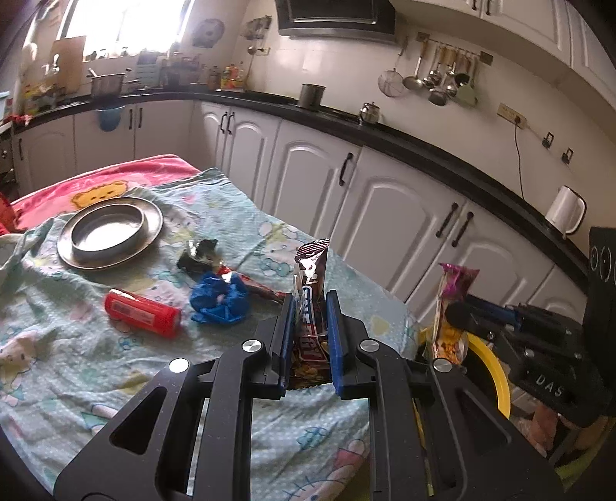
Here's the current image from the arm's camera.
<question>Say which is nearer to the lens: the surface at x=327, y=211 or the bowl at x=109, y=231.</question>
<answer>the bowl at x=109, y=231</answer>
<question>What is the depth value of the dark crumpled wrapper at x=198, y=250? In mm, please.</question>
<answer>298 millimeters</answer>
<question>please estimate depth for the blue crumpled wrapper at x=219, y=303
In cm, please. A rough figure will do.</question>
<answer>24 centimeters</answer>
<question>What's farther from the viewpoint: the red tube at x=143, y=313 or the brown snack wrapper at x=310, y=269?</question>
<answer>the red tube</answer>
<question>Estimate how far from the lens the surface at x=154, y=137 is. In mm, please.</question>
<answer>1149 millimeters</answer>
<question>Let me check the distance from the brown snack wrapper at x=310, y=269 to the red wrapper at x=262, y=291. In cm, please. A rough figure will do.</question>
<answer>16 centimeters</answer>
